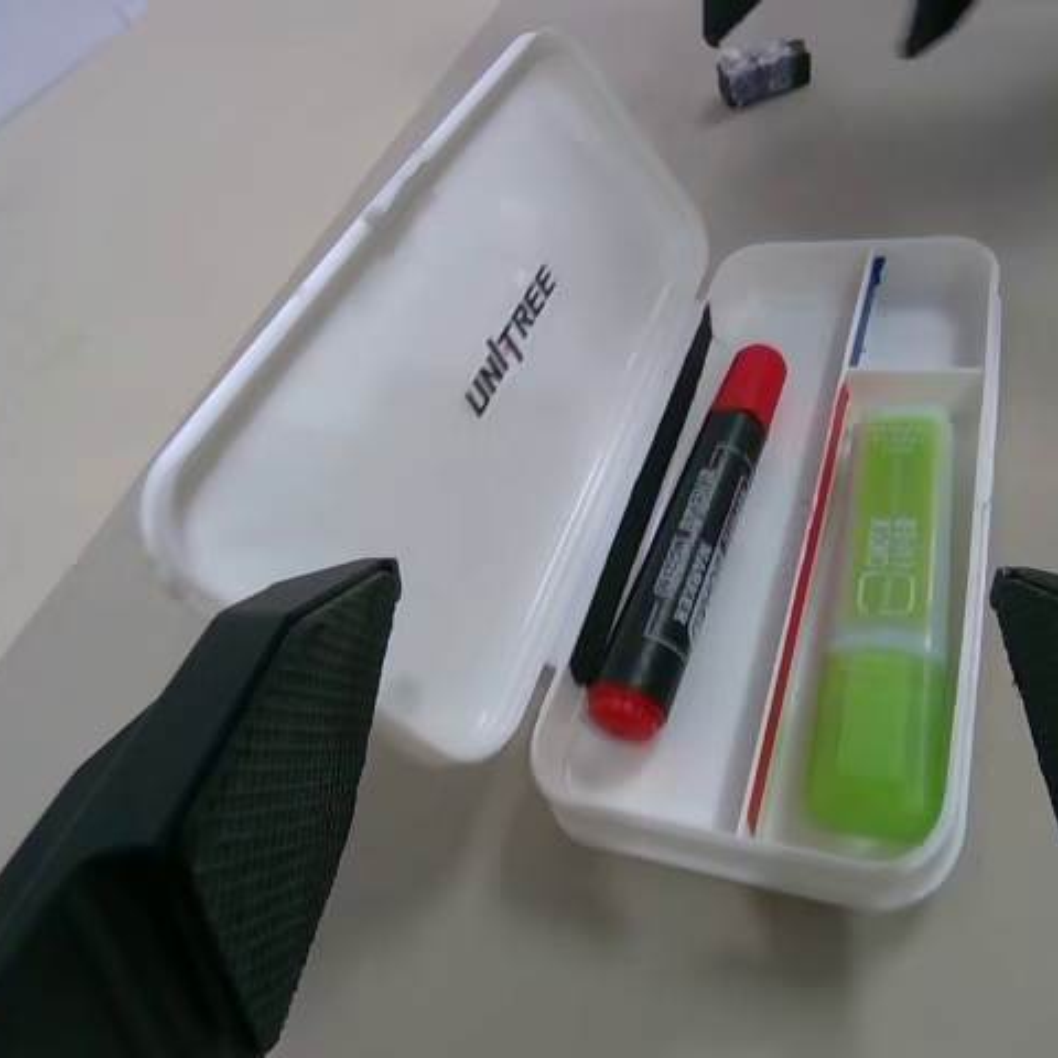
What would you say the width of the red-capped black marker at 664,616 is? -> I'd put it at 2 cm.
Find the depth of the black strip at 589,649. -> Approximately 22 cm.
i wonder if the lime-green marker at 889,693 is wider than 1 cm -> yep
